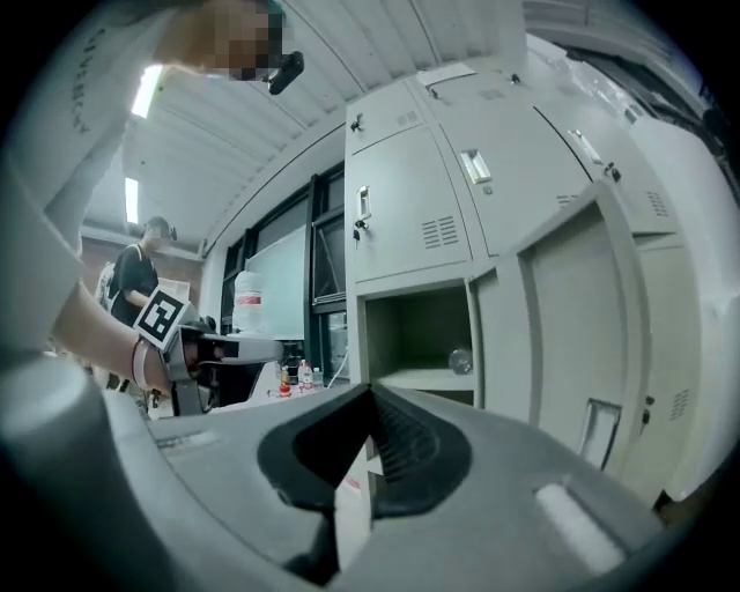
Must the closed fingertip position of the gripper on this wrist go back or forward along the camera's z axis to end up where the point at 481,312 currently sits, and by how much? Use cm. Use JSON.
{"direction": "forward", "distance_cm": 17.4}

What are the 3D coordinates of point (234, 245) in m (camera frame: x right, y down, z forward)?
(-2.801, -1.048, 2.997)

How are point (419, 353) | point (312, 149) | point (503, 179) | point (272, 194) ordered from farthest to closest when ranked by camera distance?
1. point (272, 194)
2. point (312, 149)
3. point (419, 353)
4. point (503, 179)

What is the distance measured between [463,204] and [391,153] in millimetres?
280

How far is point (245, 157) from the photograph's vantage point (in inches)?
62.65

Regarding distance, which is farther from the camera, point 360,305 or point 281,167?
point 281,167

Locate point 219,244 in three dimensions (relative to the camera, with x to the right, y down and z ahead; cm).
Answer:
(-309.4, -106.6, 284.7)

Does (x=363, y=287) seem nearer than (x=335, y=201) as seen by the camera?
Yes

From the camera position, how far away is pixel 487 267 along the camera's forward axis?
0.741 feet

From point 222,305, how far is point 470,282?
13.169 ft

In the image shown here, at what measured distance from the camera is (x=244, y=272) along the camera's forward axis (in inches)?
48.13

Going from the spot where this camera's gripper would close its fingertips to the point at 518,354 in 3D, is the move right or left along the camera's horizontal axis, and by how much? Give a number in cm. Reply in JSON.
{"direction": "right", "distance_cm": 18.8}

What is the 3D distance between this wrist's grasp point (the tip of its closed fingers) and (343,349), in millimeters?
1542

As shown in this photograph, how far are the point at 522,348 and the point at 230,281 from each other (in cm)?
383.8

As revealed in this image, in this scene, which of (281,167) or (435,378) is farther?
(281,167)

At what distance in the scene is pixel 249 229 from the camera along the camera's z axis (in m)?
2.59

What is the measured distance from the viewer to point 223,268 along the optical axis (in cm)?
291.3

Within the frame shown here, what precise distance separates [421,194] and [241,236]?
3.64 metres

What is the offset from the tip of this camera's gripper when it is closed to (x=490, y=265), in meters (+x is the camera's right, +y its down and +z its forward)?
(0.176, -0.097, 0.109)

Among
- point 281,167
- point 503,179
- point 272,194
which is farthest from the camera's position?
point 272,194

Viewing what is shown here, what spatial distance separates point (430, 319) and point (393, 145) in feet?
2.12

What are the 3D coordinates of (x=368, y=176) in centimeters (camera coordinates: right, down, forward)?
(-0.6, -35.1, 45.2)

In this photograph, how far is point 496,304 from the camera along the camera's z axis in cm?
23.3

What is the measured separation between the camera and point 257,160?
1.68 meters

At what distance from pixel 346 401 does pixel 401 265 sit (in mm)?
322

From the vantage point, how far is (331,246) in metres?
1.66

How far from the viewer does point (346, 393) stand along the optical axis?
0.09 m
